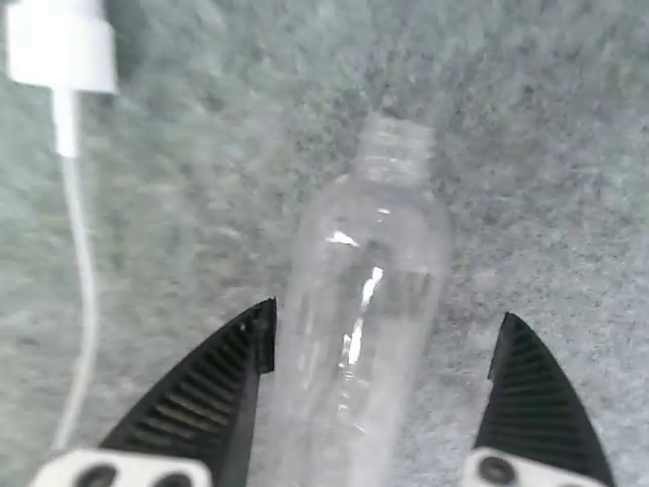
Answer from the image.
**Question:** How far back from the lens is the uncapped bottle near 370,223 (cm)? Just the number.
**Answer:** 13.8

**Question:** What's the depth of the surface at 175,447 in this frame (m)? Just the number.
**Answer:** 0.079

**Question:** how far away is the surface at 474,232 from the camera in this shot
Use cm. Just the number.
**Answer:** 14.7

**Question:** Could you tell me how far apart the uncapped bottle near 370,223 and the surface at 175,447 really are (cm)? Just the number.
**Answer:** 8.2

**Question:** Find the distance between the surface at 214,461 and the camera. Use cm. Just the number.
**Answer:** 7.9

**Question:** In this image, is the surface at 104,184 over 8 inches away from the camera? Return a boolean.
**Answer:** false

